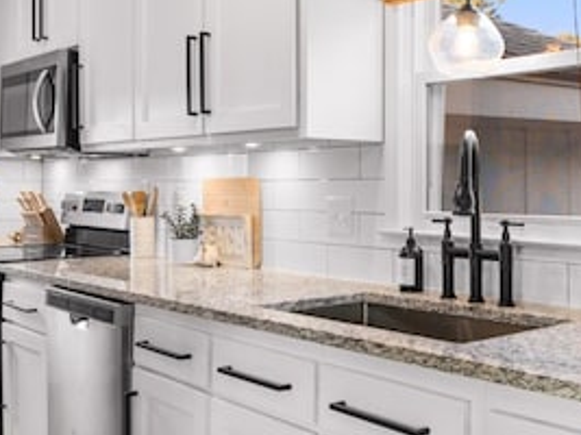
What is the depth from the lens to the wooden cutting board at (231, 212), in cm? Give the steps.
Edge pixels: (231, 177), (231, 265)
Real size parallel to the image plane ≈ 33.2 cm
Apparent size = 265 - 177 = 88 px
Focal length ≈ 870 px
Distance = focal length * real size / apparent size = 870 * 33.2 / 88 = 328.2 cm
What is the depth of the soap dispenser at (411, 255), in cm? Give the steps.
Edge pixels: (410, 227), (412, 293)
Real size parallel to the image plane ≈ 19.2 cm
Apparent size = sqrt((412 - 410)^2 + (293 - 227)^2) = 66 px
Distance = focal length * real size / apparent size = 870 * 19.2 / 66 = 253.1 cm
